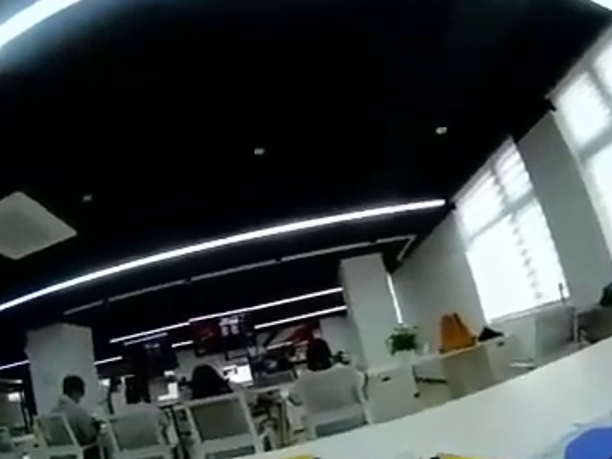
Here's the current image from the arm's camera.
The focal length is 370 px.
Report the depth value at point (298,324). Answer: 15.9 ft
What's the depth of point (542,334) in this frame? Answer: 7.2 ft
Point (410,241) and point (471,446): which one is nearer to the camera? Answer: point (471,446)
Give an estimate of the distance between point (471,446) and point (410,241). Answer: 16.7 ft
In this image, which is closer: point (547,392) or point (533,159)? Answer: point (547,392)
How far from the camera would you say point (466,385) is? Answer: 9.6 ft
how far apart point (298,324) and point (547,392) Answer: 14.3 ft
